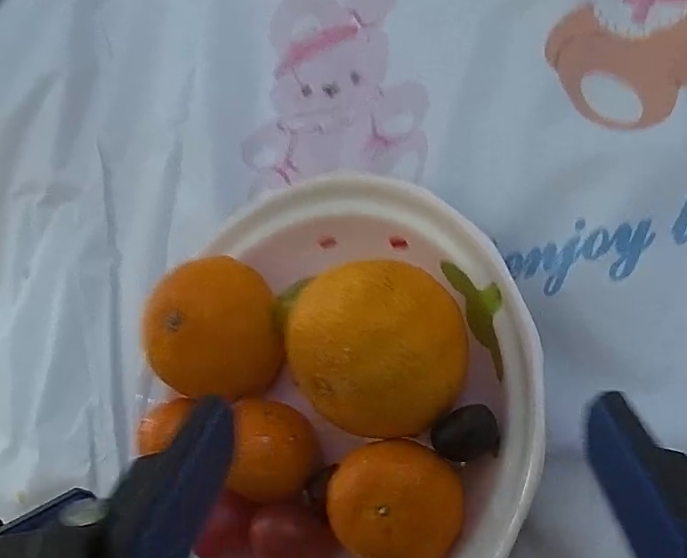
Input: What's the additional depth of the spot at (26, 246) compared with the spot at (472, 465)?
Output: Roughly 22.5 centimetres.
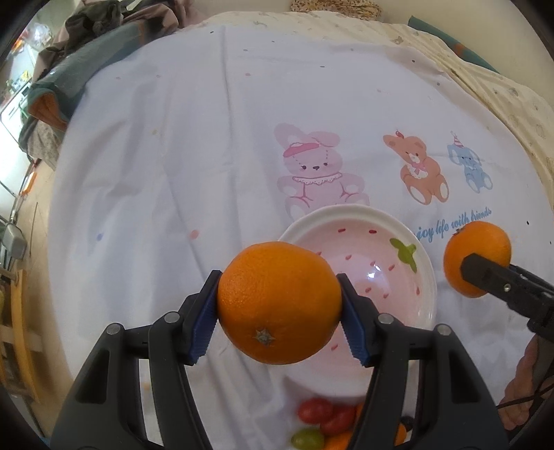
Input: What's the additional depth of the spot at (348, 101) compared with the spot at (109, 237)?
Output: Roughly 12.6 centimetres.
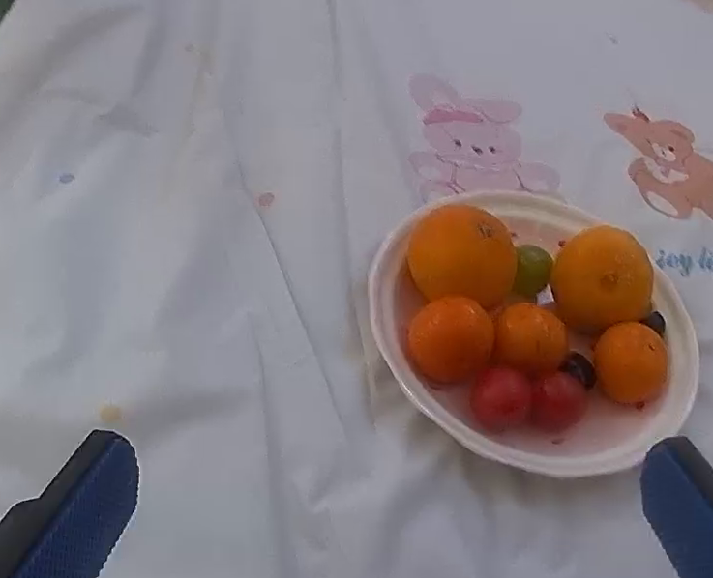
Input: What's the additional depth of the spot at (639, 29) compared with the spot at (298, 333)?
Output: Roughly 28.8 centimetres.
